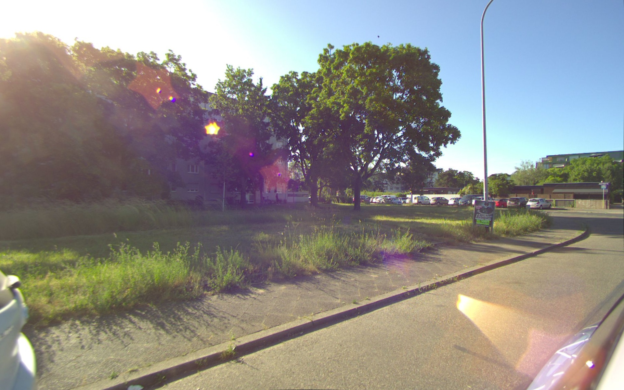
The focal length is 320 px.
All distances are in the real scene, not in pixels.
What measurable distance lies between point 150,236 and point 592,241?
1447 centimetres

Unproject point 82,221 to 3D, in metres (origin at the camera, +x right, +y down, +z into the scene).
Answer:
(-7.59, 0.97, 10.85)

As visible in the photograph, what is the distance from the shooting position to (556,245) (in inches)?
396

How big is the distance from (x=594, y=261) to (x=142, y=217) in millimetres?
13863

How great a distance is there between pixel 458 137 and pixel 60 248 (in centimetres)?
2408

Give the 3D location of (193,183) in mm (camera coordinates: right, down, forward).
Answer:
(-16638, -1132, 47040)

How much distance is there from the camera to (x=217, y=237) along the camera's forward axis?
9.26m

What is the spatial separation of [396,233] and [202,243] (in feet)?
17.3

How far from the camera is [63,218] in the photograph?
10574 millimetres

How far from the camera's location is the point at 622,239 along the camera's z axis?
11.7 meters

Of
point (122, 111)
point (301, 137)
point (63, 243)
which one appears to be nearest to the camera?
point (63, 243)

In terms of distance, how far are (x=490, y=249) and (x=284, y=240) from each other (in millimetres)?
5714

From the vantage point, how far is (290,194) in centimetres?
7164

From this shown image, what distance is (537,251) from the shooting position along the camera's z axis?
9002 millimetres

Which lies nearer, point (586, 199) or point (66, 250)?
point (66, 250)

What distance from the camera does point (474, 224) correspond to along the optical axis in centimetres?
1146

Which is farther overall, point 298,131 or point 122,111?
point 298,131

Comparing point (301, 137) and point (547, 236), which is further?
point (301, 137)

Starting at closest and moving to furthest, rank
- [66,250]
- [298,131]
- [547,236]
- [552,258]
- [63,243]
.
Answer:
[66,250]
[552,258]
[63,243]
[547,236]
[298,131]

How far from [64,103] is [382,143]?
21876 mm

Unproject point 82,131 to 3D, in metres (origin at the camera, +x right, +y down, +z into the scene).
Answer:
(-16.24, -4.14, 23.21)

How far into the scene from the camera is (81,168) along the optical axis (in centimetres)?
2064

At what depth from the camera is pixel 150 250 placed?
7513 mm
